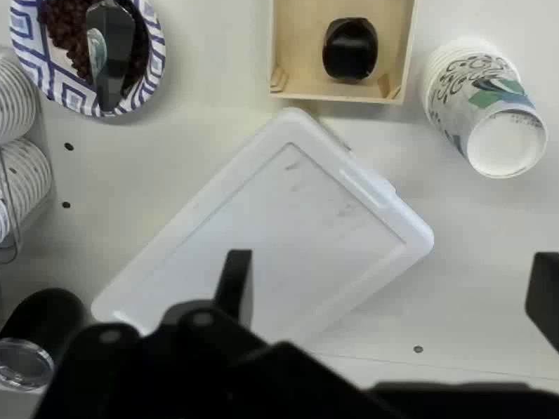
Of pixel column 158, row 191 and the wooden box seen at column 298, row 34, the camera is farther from pixel column 158, row 191.
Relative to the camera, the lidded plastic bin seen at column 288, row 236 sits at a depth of 0.50m.
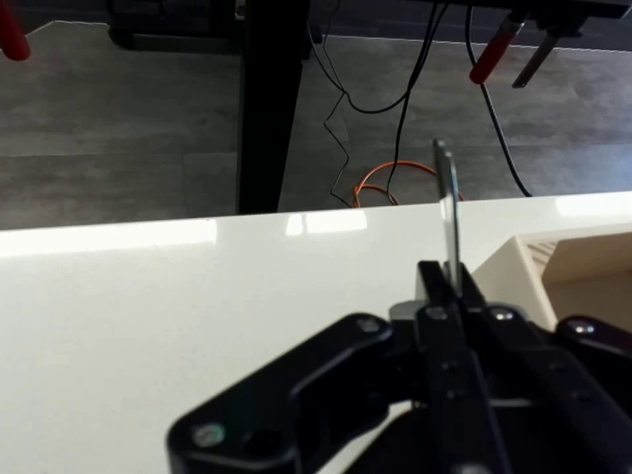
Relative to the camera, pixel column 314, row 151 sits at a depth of 1.32m.
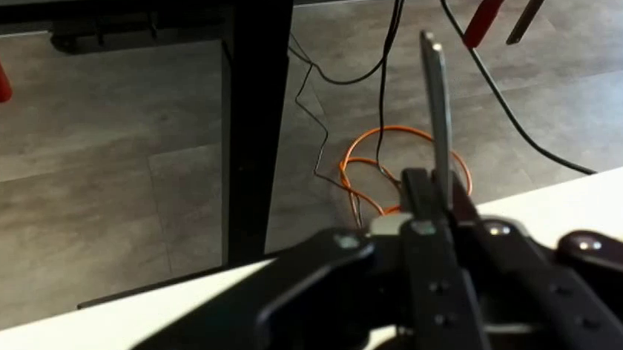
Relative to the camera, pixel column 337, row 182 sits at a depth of 1.28m.
